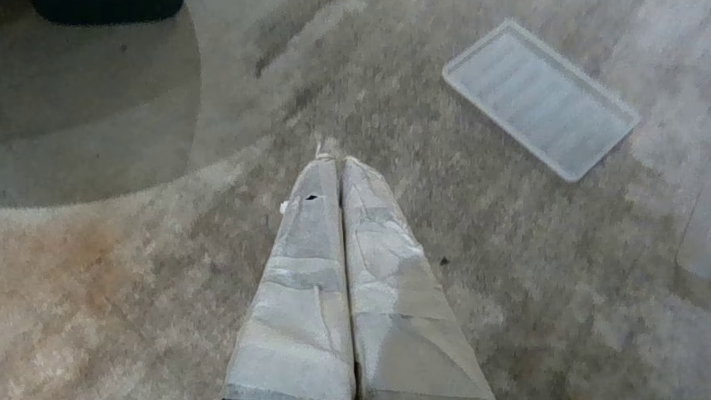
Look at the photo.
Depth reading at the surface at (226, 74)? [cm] Roughly 83.8 centimeters.
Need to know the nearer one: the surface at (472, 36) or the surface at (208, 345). The surface at (208, 345).
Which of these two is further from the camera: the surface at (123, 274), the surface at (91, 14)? The surface at (91, 14).
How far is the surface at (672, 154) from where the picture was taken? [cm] Roughly 88.1 centimeters.
